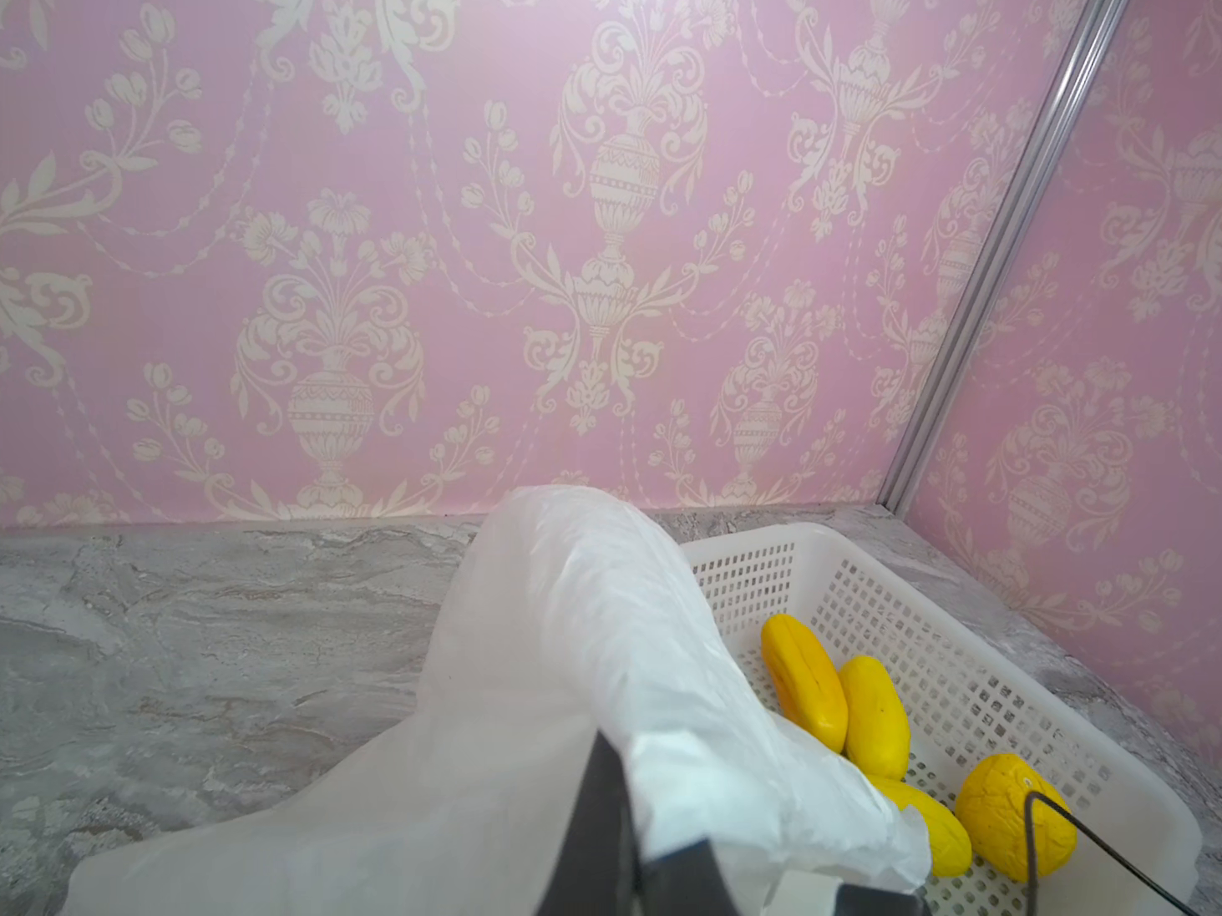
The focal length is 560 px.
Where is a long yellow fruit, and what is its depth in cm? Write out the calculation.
Pixel: (797, 660)
Edges: (778, 693), (836, 672)
Size in the image = √((836 − 778)² + (693 − 672)²) = 62 px
Real size ≈ 5.4 cm
Depth = focal length × real size / size in the image = 560 × 5.4 / 62 = 48.8 cm
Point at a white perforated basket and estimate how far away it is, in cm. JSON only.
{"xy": [774, 569], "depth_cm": 59.6}
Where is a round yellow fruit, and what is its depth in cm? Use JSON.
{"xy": [1003, 778], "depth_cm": 41.7}
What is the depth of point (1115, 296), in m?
0.732
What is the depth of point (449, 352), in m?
0.623
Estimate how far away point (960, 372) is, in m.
0.912
